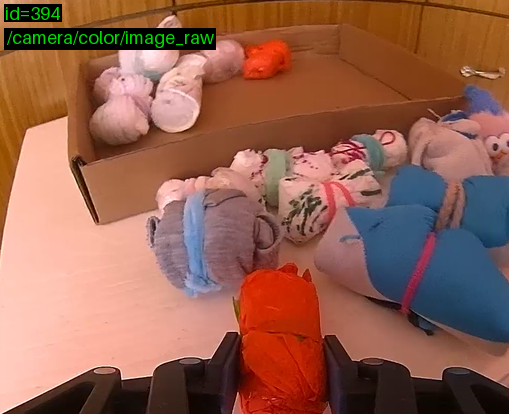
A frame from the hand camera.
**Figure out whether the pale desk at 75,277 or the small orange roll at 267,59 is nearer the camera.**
The pale desk.

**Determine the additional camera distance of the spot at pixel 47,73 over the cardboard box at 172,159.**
Roughly 14.3 cm.

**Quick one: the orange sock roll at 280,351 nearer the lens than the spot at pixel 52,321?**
Yep.

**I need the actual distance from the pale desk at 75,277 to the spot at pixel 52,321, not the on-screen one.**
Roughly 3.1 cm.

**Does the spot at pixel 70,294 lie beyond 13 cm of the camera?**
Yep.

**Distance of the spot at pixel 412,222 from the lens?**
Roughly 17.4 cm.

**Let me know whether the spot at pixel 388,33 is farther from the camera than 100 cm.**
Nope.

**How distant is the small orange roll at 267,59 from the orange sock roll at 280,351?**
Roughly 34.1 cm.

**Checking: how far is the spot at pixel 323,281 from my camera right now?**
Roughly 20.8 cm.

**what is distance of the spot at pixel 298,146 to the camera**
Roughly 24.9 cm.

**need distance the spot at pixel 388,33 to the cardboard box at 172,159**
Roughly 37.6 cm.

